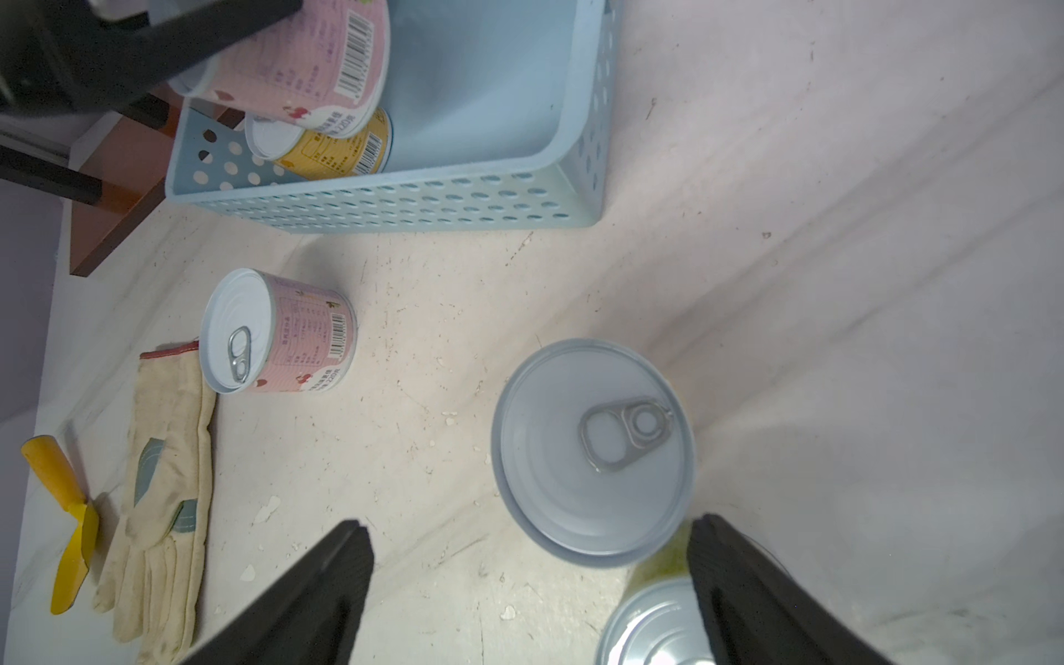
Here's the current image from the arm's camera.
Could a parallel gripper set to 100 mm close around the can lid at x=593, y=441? yes
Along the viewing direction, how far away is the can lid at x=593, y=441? roughly 13.7 cm
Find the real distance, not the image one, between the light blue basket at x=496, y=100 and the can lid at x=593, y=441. roughly 21.9 cm
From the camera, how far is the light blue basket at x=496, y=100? roughly 25.2 cm
